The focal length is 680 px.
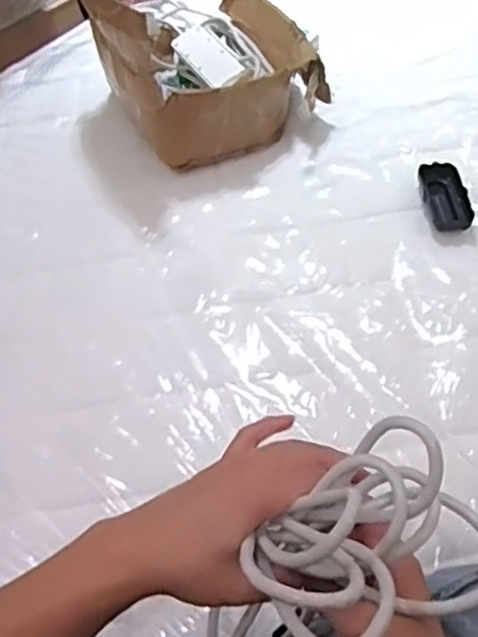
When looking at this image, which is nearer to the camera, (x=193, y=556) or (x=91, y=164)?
(x=193, y=556)

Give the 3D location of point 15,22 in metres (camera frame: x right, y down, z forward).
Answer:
(-0.569, -0.753, 1.710)

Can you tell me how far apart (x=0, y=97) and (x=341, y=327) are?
0.70m

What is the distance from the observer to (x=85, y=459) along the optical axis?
0.70m

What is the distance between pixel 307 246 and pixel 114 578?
0.52 metres

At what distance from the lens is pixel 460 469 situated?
0.66 m

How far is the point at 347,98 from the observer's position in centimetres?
106.0

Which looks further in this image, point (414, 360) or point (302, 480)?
point (414, 360)

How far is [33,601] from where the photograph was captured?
16.24 inches

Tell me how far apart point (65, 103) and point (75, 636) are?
850mm

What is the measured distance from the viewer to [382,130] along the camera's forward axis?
3.188 feet

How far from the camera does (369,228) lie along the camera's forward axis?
0.86 meters

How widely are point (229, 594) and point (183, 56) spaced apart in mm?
811

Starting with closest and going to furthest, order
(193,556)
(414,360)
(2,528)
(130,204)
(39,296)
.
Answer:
(193,556) < (2,528) < (414,360) < (39,296) < (130,204)

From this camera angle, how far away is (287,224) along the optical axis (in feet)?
2.85

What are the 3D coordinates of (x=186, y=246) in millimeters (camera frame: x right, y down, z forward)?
(-67, -92, 864)

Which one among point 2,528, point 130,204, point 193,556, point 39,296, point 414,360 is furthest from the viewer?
point 130,204

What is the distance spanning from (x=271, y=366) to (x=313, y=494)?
1.048 feet

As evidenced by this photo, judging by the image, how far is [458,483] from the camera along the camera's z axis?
649mm

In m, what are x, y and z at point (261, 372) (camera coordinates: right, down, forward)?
(0.025, 0.058, 0.743)

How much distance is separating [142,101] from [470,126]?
47.1cm

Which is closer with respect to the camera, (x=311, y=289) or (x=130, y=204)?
(x=311, y=289)

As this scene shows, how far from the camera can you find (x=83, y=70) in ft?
3.71
